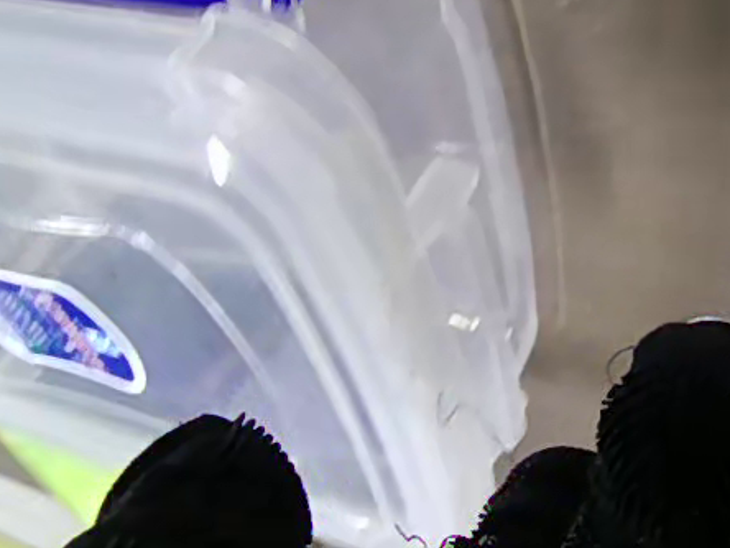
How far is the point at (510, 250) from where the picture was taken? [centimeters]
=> 22.3 cm
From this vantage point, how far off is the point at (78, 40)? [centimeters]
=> 15.4 cm
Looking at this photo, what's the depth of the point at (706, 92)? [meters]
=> 0.171 m
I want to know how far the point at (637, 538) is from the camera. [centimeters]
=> 9.7 cm
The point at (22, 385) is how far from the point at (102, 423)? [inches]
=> 0.9 in
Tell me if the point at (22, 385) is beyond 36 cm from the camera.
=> Nope
